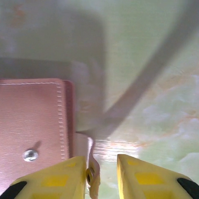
**Question:** Give the depth of the card holder at (14, 128) relative to the camera. Give it in centimeters. A rough figure will do. Format: JSON
**Answer:** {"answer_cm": 11}

**Question:** Give the depth of the point at (21, 156) relative to the camera. Give it in centimeters. A rough figure will do. Format: JSON
**Answer:** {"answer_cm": 11}

**Question:** Give the depth of the point at (51, 160) relative to the camera. Give it in centimeters. A rough figure will do. Format: JSON
**Answer:** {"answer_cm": 11}

**Question:** Give the depth of the point at (17, 86) relative to the camera. Give it in centimeters. A rough figure will do. Format: JSON
**Answer:** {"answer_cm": 10}

**Question:** Give the depth of the point at (71, 147) relative to the camera. Give it in centimeters. A rough figure will do. Format: JSON
**Answer:** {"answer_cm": 12}

